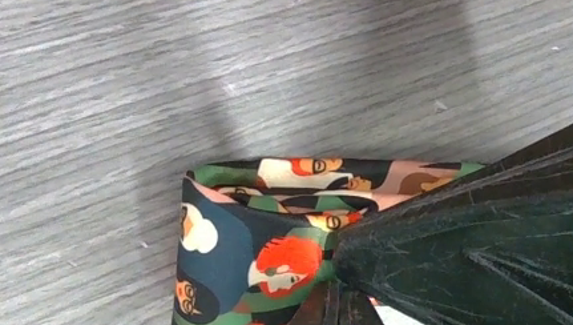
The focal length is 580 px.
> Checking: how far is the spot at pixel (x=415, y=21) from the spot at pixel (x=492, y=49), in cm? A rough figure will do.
3
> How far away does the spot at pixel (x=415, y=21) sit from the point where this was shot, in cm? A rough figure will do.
17
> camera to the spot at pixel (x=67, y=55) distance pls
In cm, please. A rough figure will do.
15
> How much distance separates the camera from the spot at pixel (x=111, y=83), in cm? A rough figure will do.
15
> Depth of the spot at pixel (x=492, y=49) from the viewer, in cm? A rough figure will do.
18
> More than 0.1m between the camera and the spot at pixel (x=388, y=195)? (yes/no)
yes
